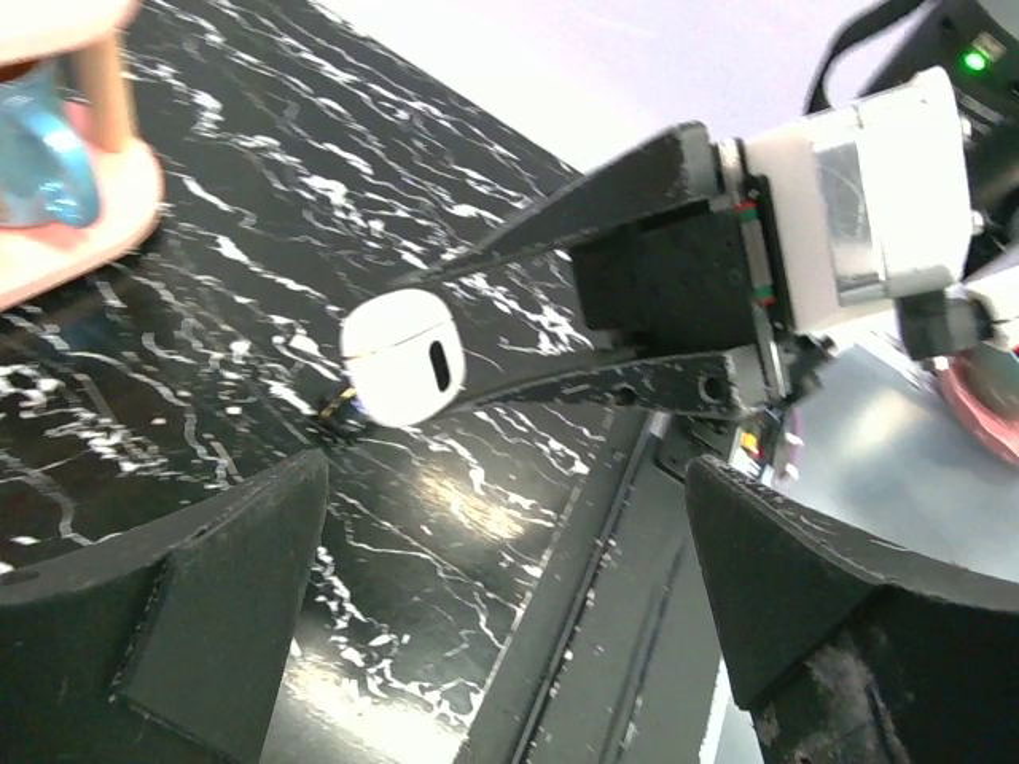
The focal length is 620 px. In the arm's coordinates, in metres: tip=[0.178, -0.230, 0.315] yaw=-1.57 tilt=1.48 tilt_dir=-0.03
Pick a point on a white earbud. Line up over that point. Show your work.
White earbud: pixel (402, 346)
Spot straight below the gripper: (337, 683)
Error right in the image ~ -0.023 m, ignoring height (the point only appears right of the landing spot because of the viewpoint)
Error up in the image ~ 0.058 m
Image right, in the arm's axes = (cos(yaw), sin(yaw)) = (cos(-1.57), sin(-1.57)) = (0.001, -1.000)
Image up, in the arm's axes = (-sin(yaw), cos(yaw)) = (1.000, 0.001)
Move = error right * image right + error up * image up = -0.023 * (0.001, -1.000) + 0.058 * (1.000, 0.001) = (0.058, 0.023) m
Target = tip + move = (0.178, -0.230) + (0.058, 0.023) = (0.236, -0.207) m
Length of the move = sqrt(0.058**2 + 0.023**2) = 0.062 m
Already lined up (within 0.02 m)? 0.062 >= 0.02, so no
